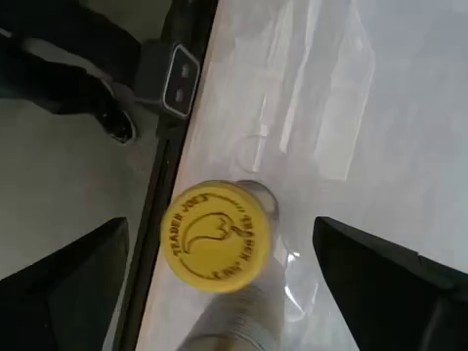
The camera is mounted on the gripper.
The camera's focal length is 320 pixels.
Point to a yellow-lidded jar.

216,237

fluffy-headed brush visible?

No.

